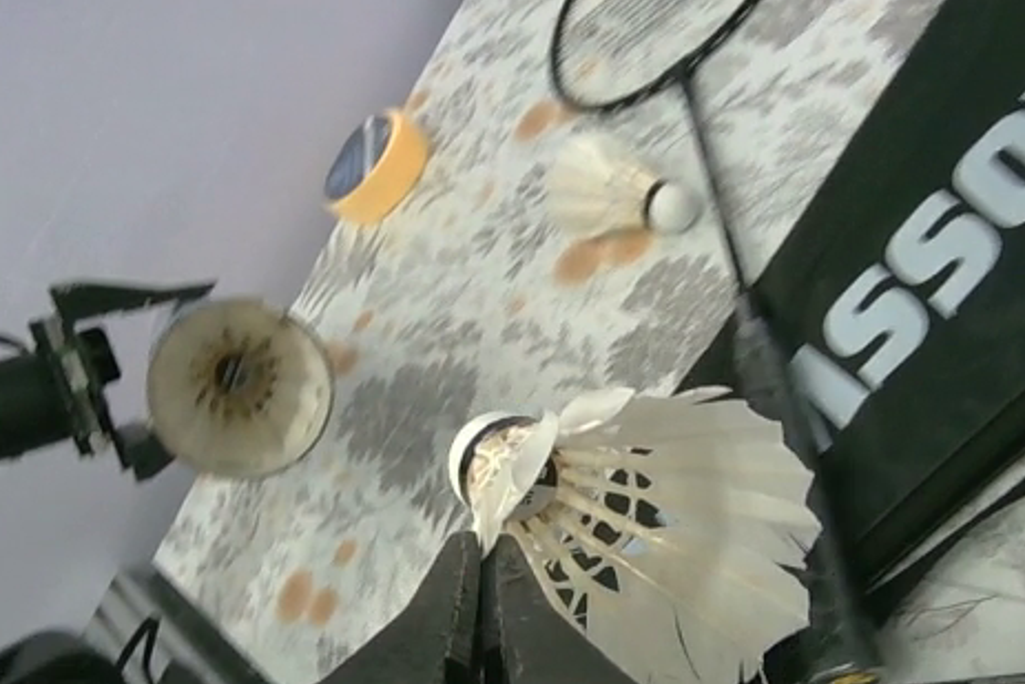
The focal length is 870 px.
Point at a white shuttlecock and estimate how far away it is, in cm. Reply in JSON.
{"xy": [660, 521], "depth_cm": 17.5}
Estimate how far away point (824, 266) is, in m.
0.409
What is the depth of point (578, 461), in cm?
17.1
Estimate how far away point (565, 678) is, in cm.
8.4
